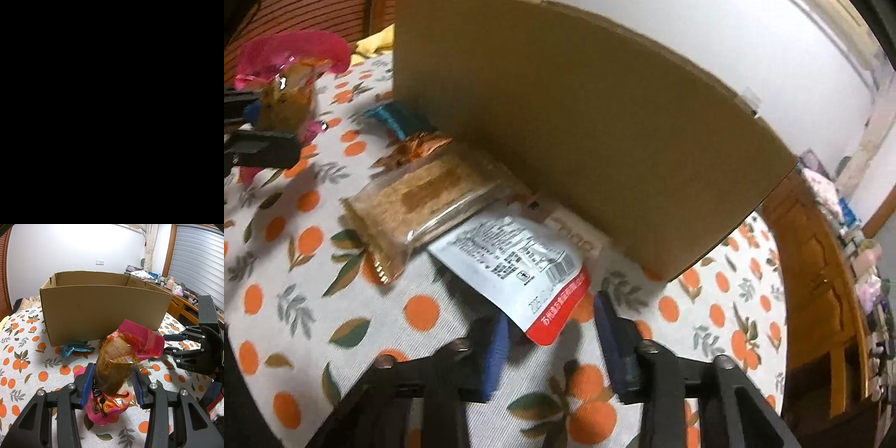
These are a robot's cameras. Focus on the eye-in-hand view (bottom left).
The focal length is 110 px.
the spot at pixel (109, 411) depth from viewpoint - 80 millimeters
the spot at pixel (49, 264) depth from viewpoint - 1318 millimeters
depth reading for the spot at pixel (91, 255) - 1579 millimeters
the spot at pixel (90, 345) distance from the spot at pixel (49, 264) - 2022 millimeters
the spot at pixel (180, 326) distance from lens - 383 millimeters
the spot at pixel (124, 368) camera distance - 87 millimeters
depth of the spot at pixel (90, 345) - 224 millimeters
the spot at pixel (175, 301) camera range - 1217 millimeters
